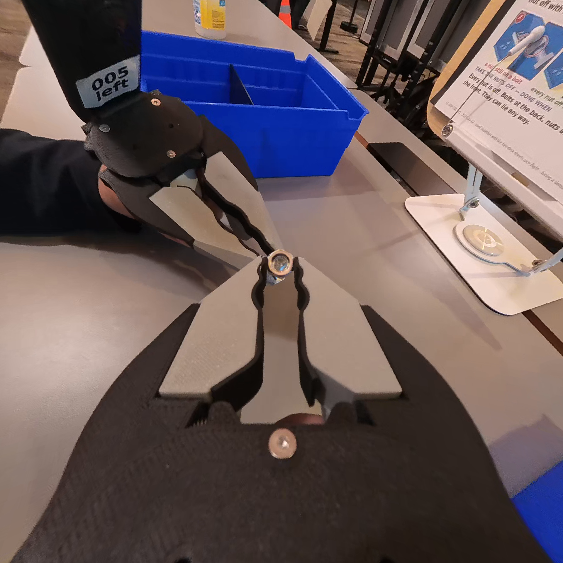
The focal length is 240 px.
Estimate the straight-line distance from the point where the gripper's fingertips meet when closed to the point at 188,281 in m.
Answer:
0.138

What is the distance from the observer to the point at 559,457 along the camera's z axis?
8.53 inches

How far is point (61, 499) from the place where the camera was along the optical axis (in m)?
0.045

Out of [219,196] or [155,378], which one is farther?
[219,196]

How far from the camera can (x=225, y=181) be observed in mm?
174

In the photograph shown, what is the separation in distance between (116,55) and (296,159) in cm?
25.9

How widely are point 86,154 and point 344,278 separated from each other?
292 mm

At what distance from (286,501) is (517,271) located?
1.529 ft

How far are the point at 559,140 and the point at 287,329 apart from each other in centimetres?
30.5

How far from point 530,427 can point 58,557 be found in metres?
0.348

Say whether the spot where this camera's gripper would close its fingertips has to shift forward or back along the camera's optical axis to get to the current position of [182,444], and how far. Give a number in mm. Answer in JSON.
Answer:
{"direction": "back", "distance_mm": 103}

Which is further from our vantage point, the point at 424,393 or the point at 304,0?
the point at 304,0

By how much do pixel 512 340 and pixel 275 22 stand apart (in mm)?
1272

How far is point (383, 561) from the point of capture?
37 millimetres

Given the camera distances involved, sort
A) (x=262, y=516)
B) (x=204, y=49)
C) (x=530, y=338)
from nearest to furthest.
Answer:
(x=262, y=516), (x=530, y=338), (x=204, y=49)

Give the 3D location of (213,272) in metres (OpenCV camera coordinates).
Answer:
(-0.075, -0.010, 0.259)

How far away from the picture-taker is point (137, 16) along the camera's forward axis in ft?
0.376

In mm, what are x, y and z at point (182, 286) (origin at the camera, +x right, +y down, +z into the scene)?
(-102, 5, 244)

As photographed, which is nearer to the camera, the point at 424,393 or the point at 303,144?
the point at 424,393

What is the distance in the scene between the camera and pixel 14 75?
5.715 feet

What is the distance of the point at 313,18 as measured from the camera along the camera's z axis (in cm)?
314.3

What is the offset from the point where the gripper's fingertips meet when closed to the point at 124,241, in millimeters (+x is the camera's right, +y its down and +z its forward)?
(-174, -30, 110)

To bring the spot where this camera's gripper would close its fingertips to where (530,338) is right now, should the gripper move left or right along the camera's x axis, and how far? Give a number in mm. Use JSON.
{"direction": "right", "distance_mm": 304}

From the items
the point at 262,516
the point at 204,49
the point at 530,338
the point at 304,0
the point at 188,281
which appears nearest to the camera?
the point at 262,516

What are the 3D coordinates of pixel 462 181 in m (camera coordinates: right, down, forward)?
(0.371, -0.204, 0.483)

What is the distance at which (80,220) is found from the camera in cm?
25.0

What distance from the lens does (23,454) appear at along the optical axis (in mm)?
157
